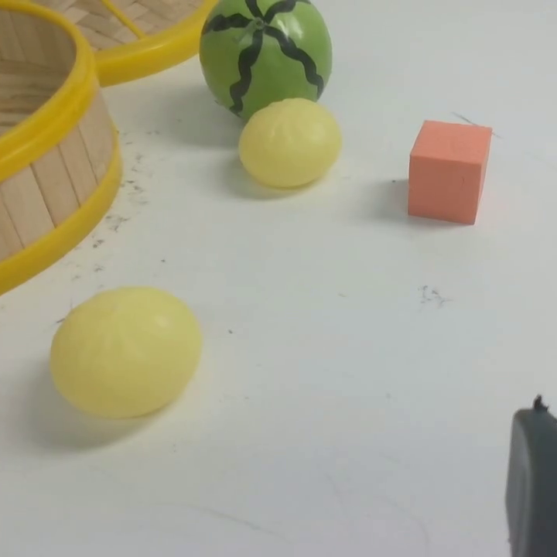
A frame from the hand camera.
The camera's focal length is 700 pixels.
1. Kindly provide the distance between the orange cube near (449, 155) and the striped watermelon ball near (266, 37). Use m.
0.119 m.
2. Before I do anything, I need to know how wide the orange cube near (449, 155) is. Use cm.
3.5 cm.
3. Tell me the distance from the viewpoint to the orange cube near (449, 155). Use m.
0.323 m.
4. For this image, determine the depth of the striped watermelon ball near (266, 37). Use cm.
36.4 cm.
